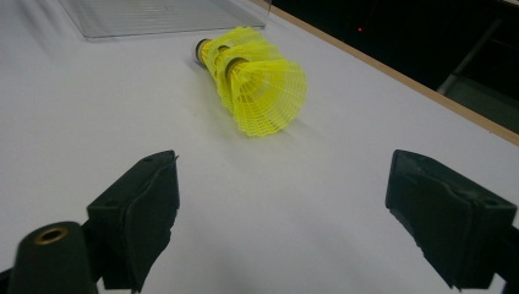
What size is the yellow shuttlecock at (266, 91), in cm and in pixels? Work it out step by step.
Physical size ≈ 5.8 cm
Edges: (266, 61), (266, 134)
Apparent size = 134 − 61 = 73 px
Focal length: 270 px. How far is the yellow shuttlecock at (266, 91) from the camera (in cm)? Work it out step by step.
Distance from the camera = focal length × physical size ÷ apparent size = 270 × 5.8 ÷ 73 = 21.5 cm
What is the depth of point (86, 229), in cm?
6.1
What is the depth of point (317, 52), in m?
0.39
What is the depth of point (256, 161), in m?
0.20
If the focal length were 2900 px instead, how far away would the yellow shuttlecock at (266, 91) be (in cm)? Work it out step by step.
Distance from the camera = focal length × physical size ÷ apparent size = 2900 × 5.8 ÷ 73 = 230.4 cm
